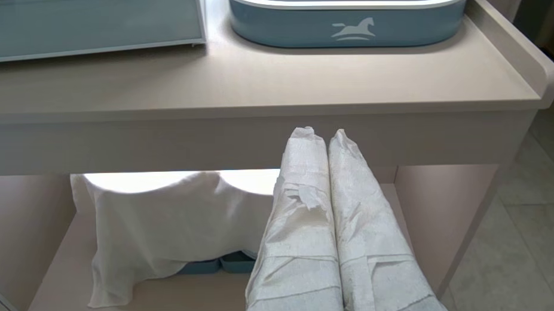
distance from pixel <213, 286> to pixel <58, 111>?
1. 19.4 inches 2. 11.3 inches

1

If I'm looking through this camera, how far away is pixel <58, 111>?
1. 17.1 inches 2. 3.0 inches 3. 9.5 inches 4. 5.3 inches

1

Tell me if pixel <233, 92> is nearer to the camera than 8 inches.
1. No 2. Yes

1

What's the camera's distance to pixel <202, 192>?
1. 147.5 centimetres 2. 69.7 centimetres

2

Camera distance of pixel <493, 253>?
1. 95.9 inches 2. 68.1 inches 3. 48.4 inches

3

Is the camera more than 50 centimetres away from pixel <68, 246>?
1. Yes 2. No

1

